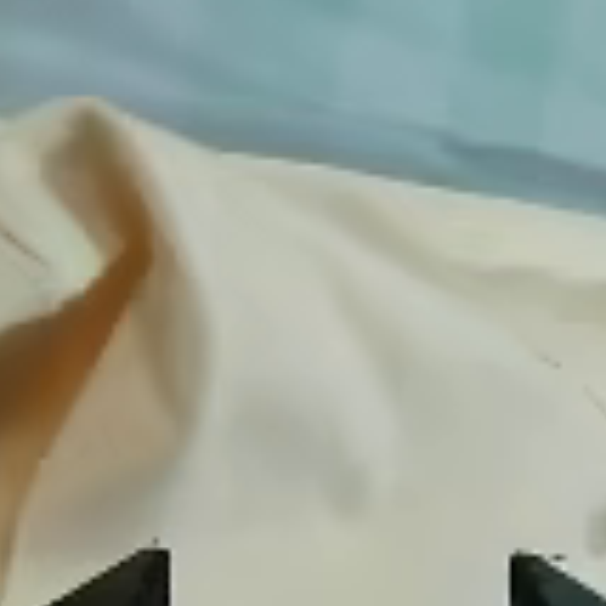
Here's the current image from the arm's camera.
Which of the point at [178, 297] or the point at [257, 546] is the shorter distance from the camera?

The point at [178, 297].

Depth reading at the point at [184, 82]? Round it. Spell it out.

Twenty-four centimetres.

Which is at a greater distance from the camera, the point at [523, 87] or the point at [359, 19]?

The point at [523, 87].

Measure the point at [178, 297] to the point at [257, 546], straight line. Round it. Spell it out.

Seven centimetres.

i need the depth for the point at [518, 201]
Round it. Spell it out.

Thirty-three centimetres.

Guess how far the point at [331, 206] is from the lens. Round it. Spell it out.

Twenty-eight centimetres.

